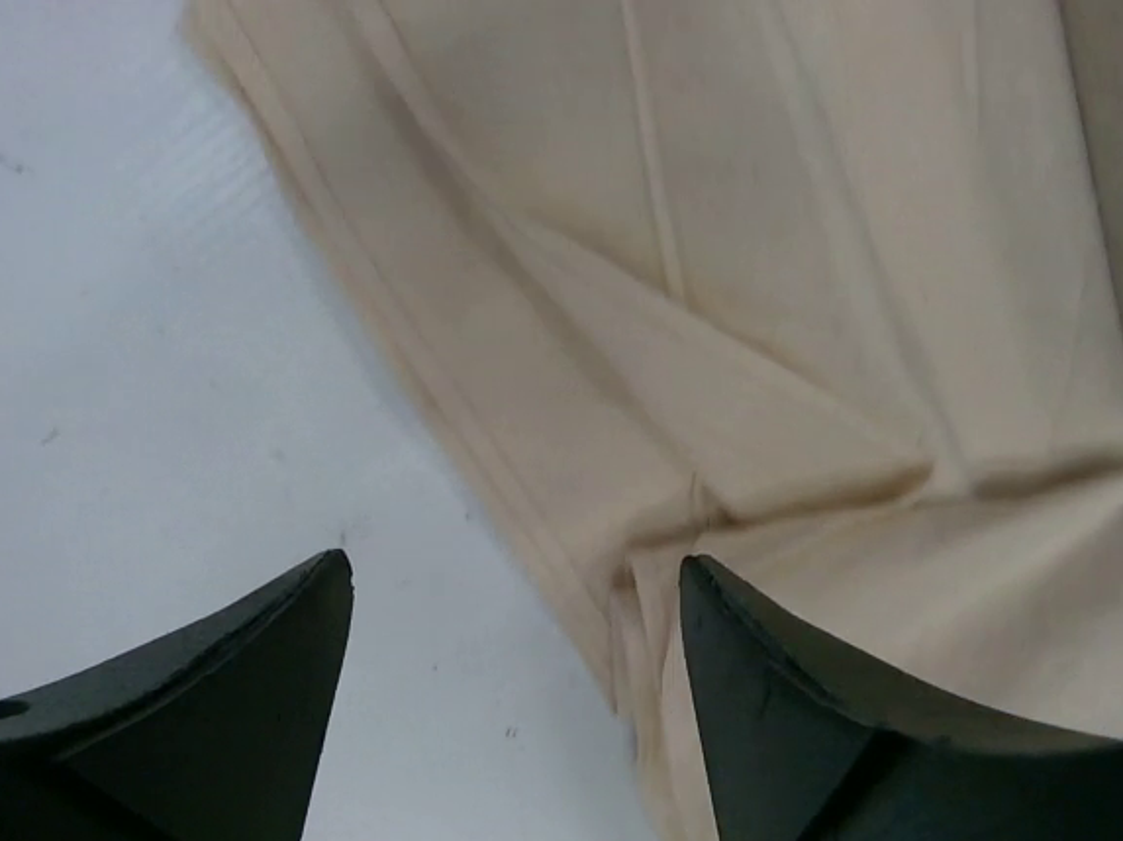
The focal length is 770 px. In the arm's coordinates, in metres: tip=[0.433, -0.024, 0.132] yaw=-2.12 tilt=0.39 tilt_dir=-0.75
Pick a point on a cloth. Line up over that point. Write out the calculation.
Cloth: pixel (732, 279)
Spot straight below the gripper: (504, 356)
Error right in the picture ≈ 0.073 m
Error up in the picture ≈ 0.024 m
Picture right, in the arm's axes = (cos(yaw), sin(yaw)) = (cos(-2.12), sin(-2.12)) = (-0.522, -0.853)
Picture up, in the arm's axes = (-sin(yaw), cos(yaw)) = (0.853, -0.522)
Move = error right * picture right + error up * picture up = 0.073 * (-0.522, -0.853) + 0.024 * (0.853, -0.522) = (-0.018, -0.075) m
Goal = tip + move = (0.433, -0.024) + (-0.018, -0.075) = (0.415, -0.099) m
Length of the move = sqrt((-0.018)^2 + (-0.075)^2) = 0.077 m
Lined up to begin with (within 0.02 m)? 0.077 >= 0.02, so no
